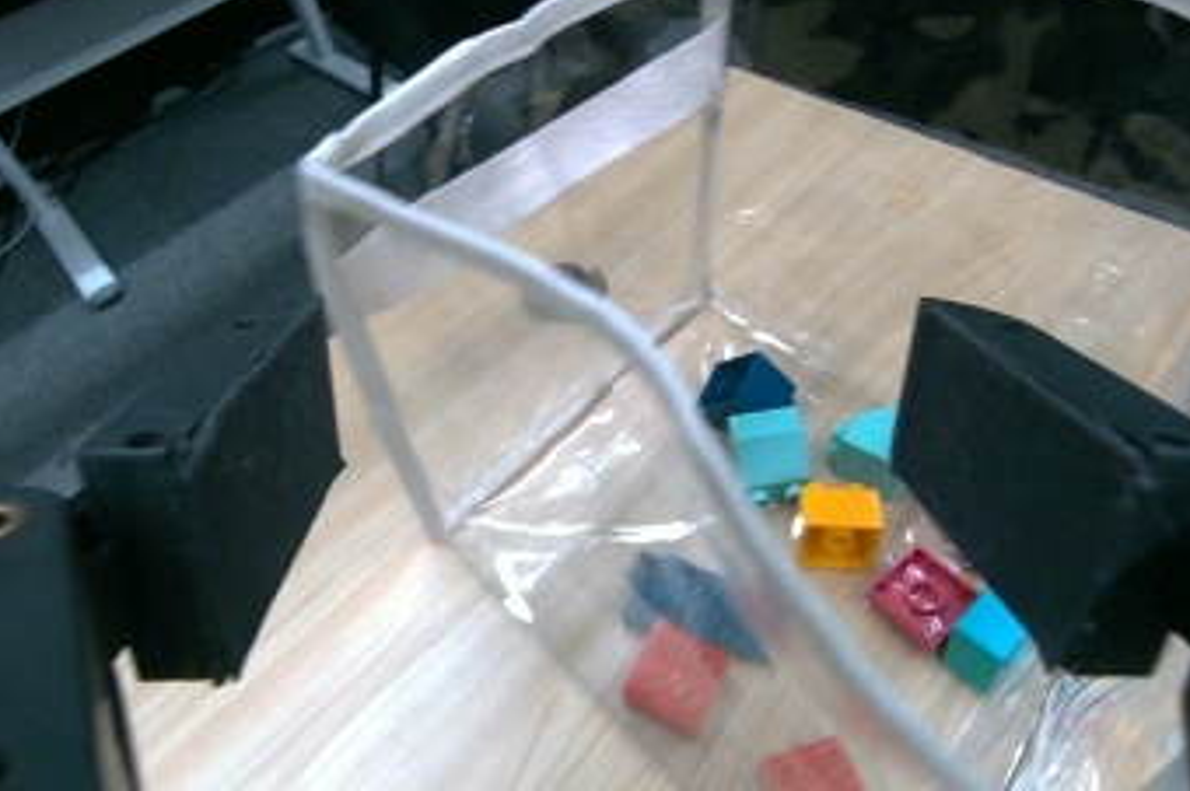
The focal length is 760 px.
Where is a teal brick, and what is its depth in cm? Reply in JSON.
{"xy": [771, 446], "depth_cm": 33.5}
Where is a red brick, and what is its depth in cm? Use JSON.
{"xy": [677, 673], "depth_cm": 28.9}
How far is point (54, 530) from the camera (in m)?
0.065
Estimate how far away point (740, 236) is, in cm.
46.5
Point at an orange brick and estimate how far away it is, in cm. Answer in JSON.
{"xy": [841, 526], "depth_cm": 30.5}
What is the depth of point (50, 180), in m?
1.852
